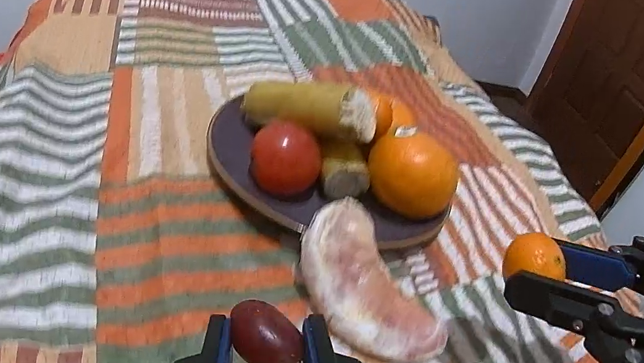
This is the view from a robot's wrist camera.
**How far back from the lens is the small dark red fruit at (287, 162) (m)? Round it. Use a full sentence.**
Along the camera's viewing axis, the small dark red fruit at (287, 162) is 0.23 m out.

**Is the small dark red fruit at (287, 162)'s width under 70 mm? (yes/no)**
yes

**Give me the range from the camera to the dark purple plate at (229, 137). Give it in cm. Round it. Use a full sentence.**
From the lens, the dark purple plate at (229, 137) is about 27 cm away.

